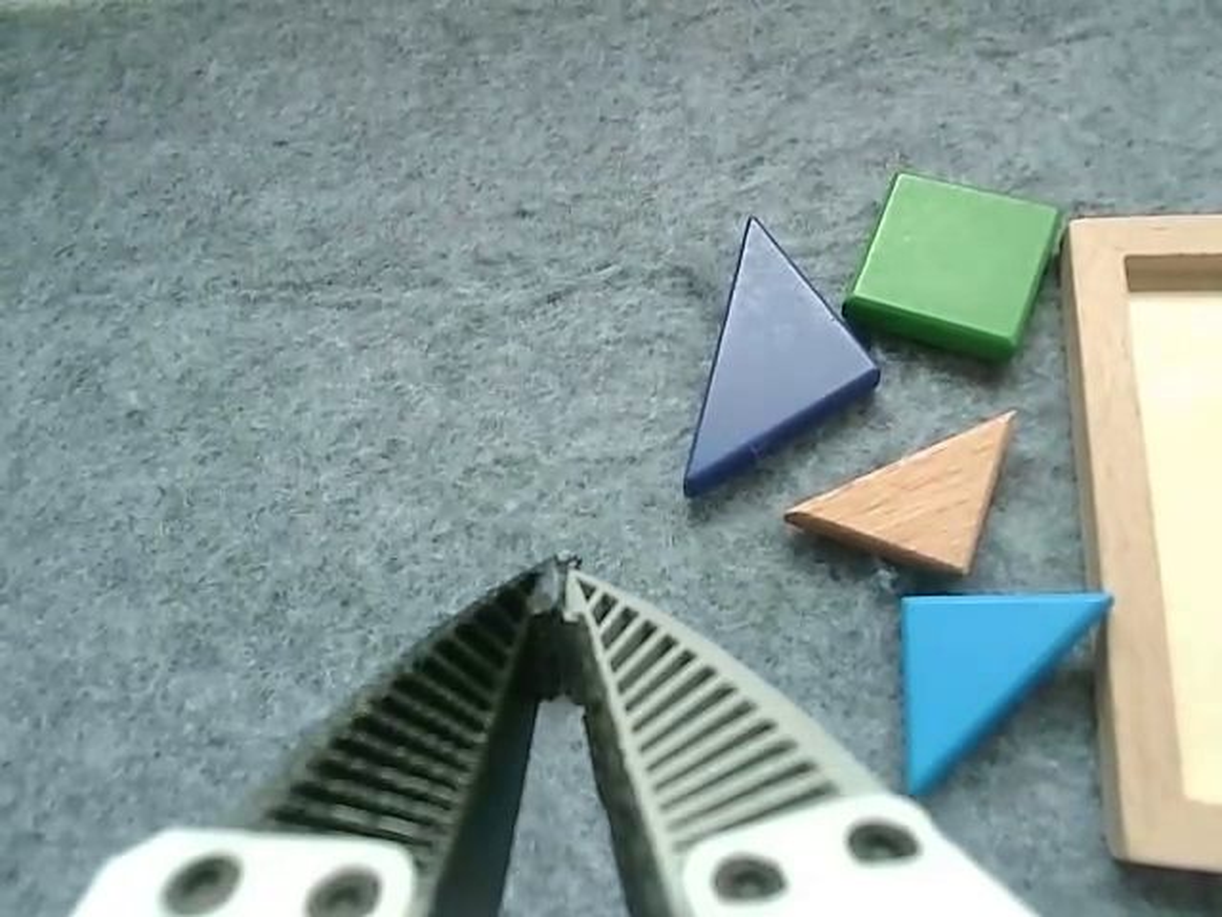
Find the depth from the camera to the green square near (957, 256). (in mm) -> 176 millimetres
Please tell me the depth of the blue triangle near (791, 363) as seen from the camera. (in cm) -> 17.5 centimetres
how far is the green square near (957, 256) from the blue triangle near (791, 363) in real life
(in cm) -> 4.0 centimetres
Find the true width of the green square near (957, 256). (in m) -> 0.034 metres
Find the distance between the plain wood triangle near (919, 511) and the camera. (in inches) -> 6.3 inches
